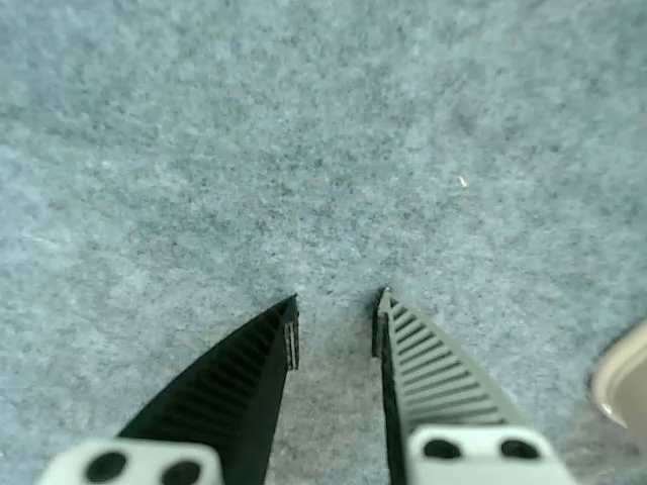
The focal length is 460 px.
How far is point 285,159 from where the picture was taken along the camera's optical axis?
4.03 inches

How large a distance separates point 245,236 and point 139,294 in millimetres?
35

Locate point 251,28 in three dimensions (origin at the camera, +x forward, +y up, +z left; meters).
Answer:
(0.090, 0.042, 0.014)

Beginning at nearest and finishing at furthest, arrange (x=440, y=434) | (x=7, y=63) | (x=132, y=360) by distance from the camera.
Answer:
(x=440, y=434) → (x=7, y=63) → (x=132, y=360)

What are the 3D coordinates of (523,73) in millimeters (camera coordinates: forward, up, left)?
(92, 34, -40)

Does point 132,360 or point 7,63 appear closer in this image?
point 7,63

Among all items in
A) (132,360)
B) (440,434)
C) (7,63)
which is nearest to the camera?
(440,434)

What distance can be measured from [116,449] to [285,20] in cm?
8.1

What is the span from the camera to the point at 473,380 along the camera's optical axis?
3.42 inches

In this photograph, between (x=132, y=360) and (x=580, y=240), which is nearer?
(x=580, y=240)

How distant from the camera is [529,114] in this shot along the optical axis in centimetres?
9.6

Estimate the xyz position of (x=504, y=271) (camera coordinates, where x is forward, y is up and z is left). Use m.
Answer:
(0.115, -0.007, -0.046)

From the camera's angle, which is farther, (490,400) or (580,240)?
(580,240)

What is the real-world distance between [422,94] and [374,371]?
3.07 inches

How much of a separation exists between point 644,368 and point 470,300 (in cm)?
5.0

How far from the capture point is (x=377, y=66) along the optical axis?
92 mm

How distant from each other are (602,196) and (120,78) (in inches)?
4.29

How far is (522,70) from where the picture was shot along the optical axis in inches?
3.63

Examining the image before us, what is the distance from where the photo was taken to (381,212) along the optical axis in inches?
4.26

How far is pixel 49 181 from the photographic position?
4.20 inches

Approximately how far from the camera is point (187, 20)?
0.089 m

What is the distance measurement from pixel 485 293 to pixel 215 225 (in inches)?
2.79

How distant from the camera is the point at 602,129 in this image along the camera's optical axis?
98 millimetres
